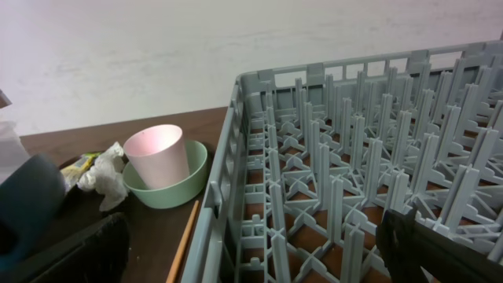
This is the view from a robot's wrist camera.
Input: As seen from the camera, a string stretched from the gripper to the pink cup would run in which direction, left or right?
[a] left
[b] right
Output: [a]
Input: If someone blew on the pink cup from the side facing away from the middle of the photo, which way would it drift in the image, left or right?
[a] right
[b] left
Output: [a]
